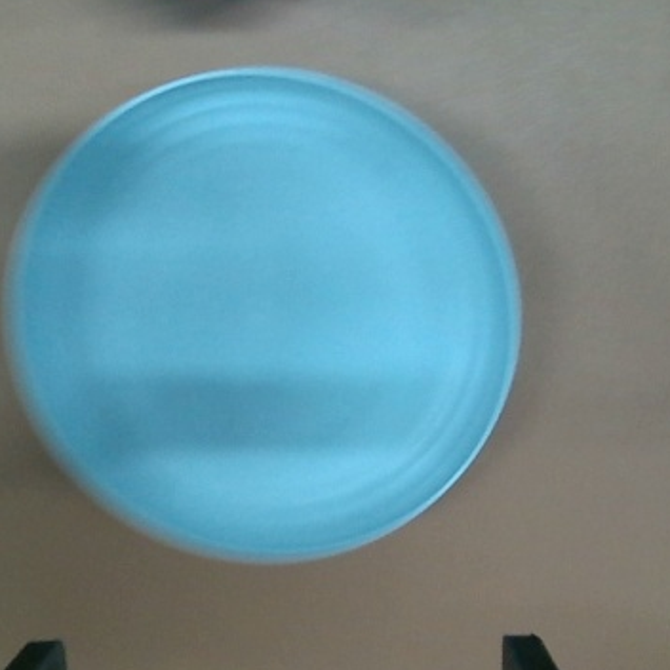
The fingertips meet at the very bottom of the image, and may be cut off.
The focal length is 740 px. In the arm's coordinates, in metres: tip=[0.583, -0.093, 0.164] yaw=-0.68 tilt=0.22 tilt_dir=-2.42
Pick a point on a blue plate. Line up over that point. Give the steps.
Blue plate: pixel (265, 307)
Going straight down, the gripper lands at: (320, 390)
Error right in the picture ≈ -0.022 m
Error up in the picture ≈ 0.037 m
Picture right, in the arm's axes = (cos(yaw), sin(yaw)) = (cos(-0.68), sin(-0.68)) = (0.778, -0.629)
Picture up, in the arm's axes = (-sin(yaw), cos(yaw)) = (0.629, 0.778)
Move = error right × picture right + error up × picture up = -0.022 × (0.778, -0.629) + 0.037 × (0.629, 0.778) = (0.006, 0.043) m
Goal = tip + move = (0.583, -0.093) + (0.006, 0.043) = (0.589, -0.050) m
Distance to move = √(0.006² + 0.043²) = 0.043 m
Already lined up (within 0.02 m)? 0.043 ≥ 0.02, so no
